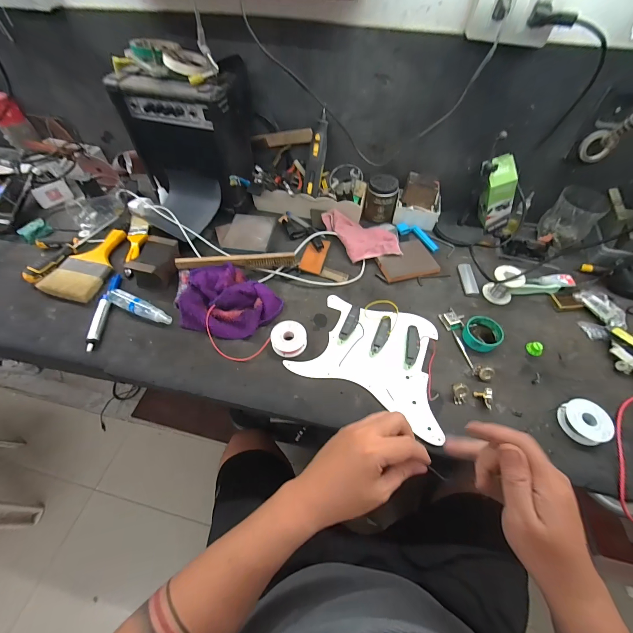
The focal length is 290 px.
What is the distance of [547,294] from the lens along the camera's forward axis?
0.60 m

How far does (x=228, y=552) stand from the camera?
327 millimetres

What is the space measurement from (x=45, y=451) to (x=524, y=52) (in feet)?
5.87

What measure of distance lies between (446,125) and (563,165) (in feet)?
0.85

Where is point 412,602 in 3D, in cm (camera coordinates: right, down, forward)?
(12.6, 37.6, 38.7)

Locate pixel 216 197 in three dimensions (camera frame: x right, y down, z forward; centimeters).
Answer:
(-23.6, -28.1, 69.7)

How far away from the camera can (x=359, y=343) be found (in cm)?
52.8

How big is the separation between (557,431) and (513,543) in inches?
9.73

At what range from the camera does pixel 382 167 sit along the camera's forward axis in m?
0.68

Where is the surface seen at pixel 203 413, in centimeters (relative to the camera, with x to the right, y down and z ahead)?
(-43.5, 37.3, 113.0)

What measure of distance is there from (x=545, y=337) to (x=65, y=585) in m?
1.47

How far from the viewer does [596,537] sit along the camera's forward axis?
694mm

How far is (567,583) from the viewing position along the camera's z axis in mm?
270

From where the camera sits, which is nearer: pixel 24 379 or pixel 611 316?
pixel 611 316

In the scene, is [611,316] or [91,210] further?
[91,210]

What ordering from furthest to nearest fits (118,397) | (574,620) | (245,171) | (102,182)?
(118,397), (102,182), (245,171), (574,620)

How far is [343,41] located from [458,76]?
0.22m

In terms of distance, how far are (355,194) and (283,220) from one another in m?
0.18

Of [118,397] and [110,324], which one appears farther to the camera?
[118,397]

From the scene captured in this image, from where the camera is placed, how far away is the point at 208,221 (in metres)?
0.69

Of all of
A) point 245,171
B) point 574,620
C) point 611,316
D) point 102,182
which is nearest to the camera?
point 574,620

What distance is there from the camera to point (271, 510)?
0.34 metres

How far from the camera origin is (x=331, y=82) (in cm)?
58.3
